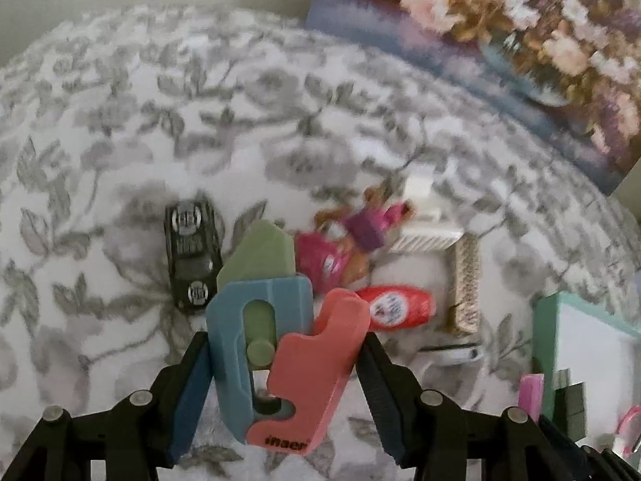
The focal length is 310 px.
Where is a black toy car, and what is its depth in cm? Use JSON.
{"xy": [190, 261], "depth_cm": 16.8}
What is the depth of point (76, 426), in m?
0.064
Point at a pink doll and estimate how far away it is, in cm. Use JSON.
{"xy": [334, 251], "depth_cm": 16.5}
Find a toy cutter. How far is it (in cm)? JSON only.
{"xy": [258, 327], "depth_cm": 10.5}
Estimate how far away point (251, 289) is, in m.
0.104
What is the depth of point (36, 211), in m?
0.193
